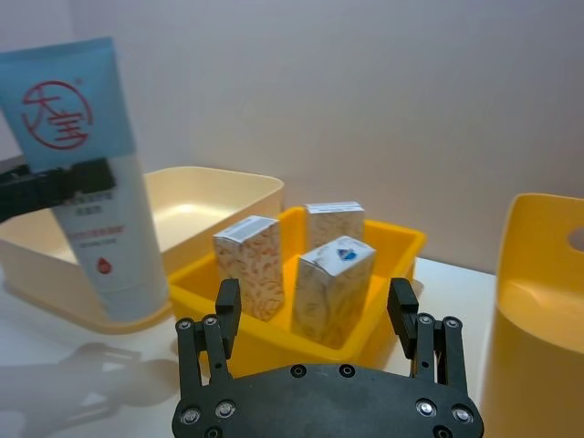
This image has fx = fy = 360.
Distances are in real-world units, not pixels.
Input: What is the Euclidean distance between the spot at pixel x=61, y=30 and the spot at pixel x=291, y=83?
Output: 53.4cm.
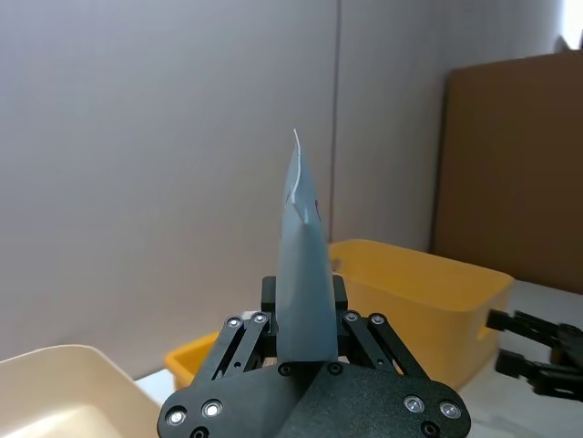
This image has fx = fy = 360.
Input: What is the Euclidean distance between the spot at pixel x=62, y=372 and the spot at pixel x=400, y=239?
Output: 75.7cm.
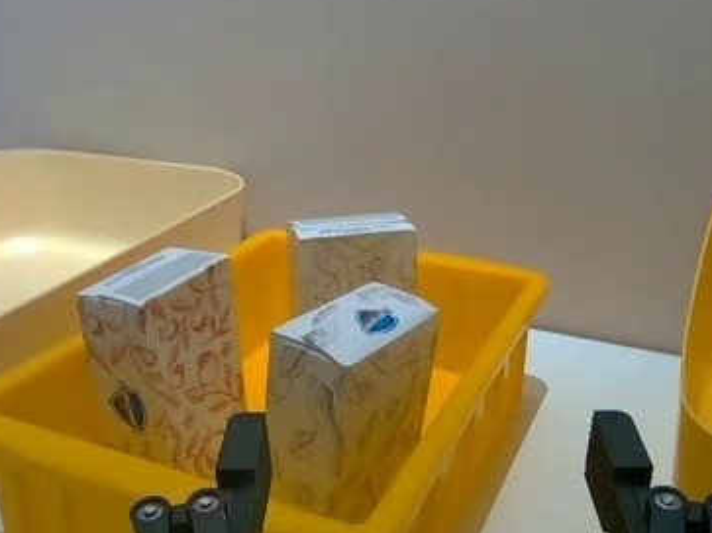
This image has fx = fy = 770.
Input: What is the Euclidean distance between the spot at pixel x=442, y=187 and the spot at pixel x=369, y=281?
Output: 15.1cm.
